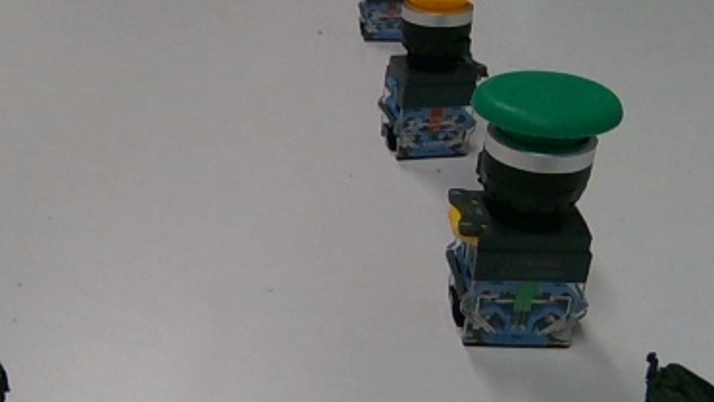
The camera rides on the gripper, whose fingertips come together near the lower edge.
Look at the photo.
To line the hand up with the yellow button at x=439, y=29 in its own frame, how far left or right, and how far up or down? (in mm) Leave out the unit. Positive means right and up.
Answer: +68, -22
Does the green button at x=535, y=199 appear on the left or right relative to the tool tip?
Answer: right
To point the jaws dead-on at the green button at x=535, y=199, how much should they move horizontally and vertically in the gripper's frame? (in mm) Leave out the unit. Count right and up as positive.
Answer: +69, -31
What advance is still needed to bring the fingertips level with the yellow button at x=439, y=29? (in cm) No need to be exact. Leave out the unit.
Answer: 23
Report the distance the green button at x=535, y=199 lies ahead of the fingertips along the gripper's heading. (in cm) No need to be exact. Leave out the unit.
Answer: 11
